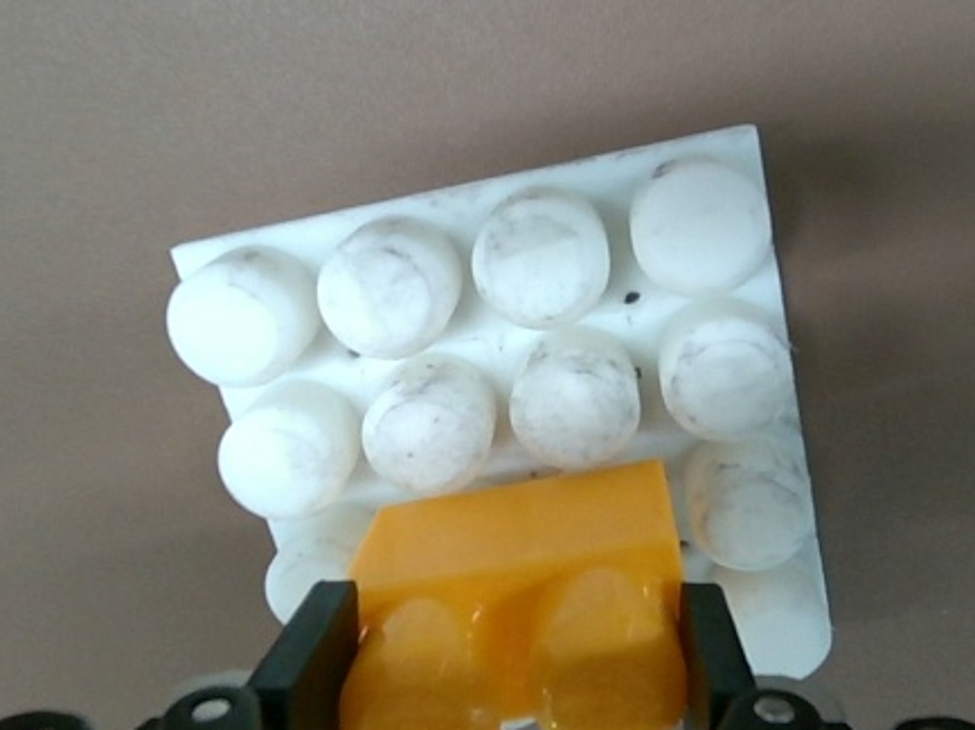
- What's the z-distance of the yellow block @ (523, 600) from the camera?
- 155 mm
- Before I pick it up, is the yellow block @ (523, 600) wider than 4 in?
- no
